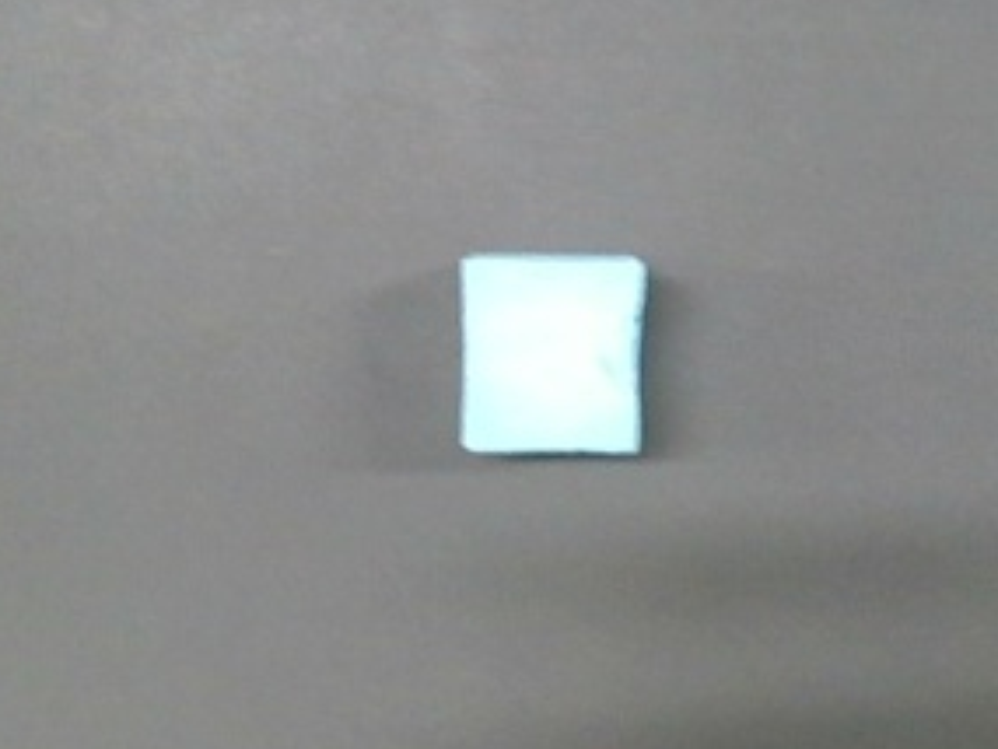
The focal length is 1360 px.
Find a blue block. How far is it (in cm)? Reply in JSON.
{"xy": [551, 323], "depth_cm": 44.6}
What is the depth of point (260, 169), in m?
0.48
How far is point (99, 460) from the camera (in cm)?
50.6
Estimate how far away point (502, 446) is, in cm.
45.6
